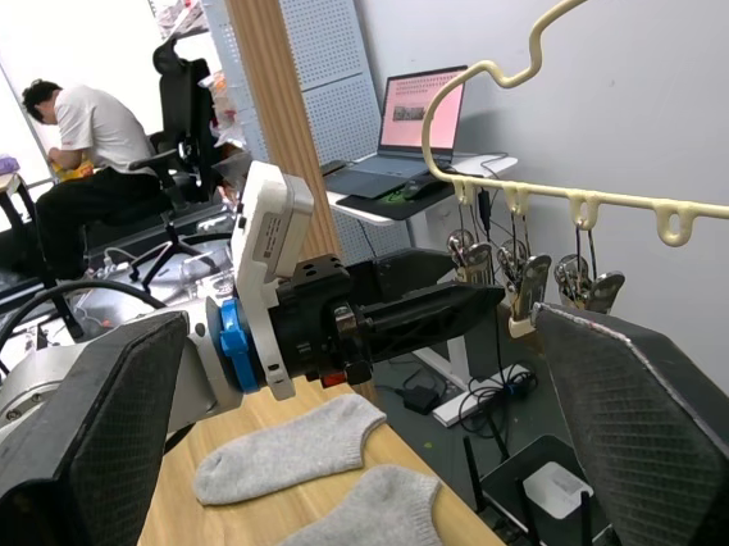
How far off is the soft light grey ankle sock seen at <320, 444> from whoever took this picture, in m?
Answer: Around 0.475m.
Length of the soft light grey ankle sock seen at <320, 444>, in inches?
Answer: Around 7.6in.
